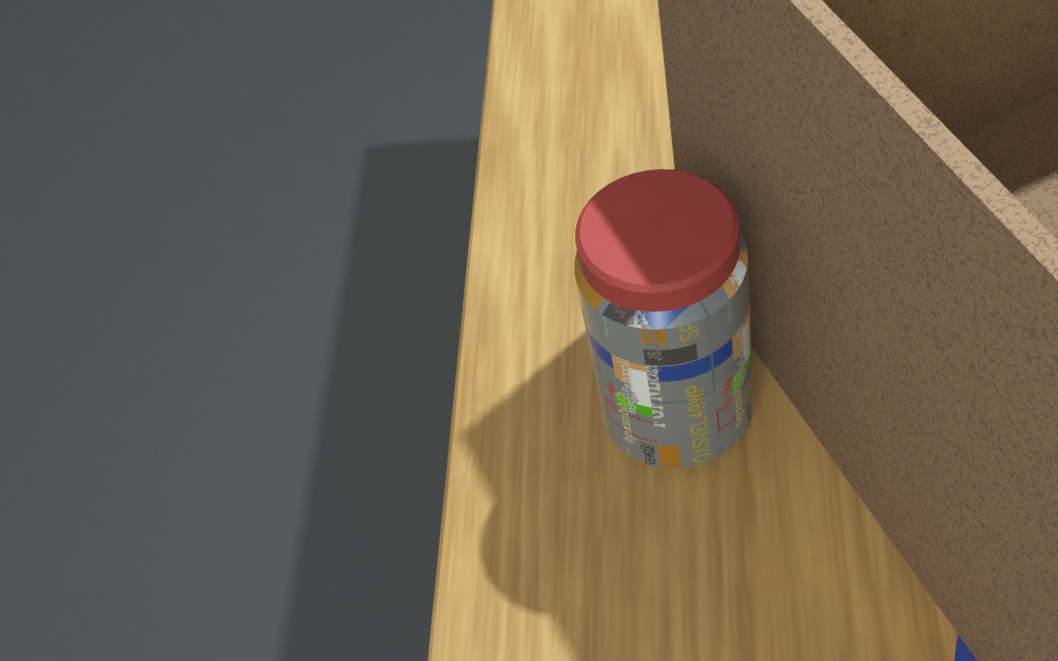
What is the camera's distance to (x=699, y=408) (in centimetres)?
54.2

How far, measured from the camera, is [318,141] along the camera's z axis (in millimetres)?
1873

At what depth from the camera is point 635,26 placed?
2.483ft

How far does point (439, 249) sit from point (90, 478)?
498 mm

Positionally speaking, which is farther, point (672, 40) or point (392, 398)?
point (392, 398)

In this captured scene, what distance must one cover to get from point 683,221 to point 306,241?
130.8cm

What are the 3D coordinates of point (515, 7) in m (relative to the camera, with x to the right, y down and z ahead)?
(-0.008, -0.185, 0.782)

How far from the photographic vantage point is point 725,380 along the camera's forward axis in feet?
1.761

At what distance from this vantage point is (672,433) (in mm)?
554

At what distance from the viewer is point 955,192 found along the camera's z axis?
1.224ft

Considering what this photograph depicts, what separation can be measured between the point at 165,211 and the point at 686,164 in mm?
1367

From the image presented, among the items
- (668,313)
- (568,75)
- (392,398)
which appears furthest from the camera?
(392,398)

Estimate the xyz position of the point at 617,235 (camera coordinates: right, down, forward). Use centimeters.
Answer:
(3.2, -3.5, 50.3)

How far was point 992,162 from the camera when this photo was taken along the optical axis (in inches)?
25.73

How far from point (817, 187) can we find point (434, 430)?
44.09 inches

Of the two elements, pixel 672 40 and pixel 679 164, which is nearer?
pixel 672 40

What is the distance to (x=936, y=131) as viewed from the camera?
378 millimetres
